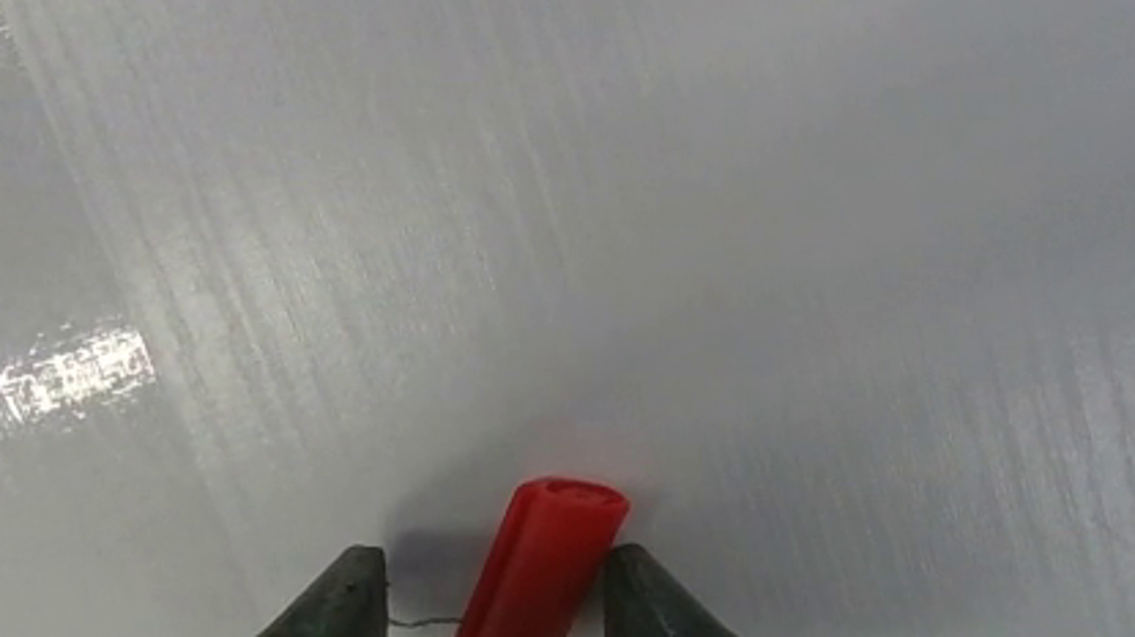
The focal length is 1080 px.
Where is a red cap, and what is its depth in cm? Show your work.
Pixel: (559, 526)
Endpoints: (476, 585), (567, 629)
Size in pixels = √((567 − 476)² + (629 − 585)²) = 101 px
True size ≈ 1.4 cm
Depth = focal length × true size / size in pixels = 1080 × 1.4 / 101 = 15.0 cm
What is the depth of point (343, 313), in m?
0.143
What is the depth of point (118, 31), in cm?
13.5
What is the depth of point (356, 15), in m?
0.132
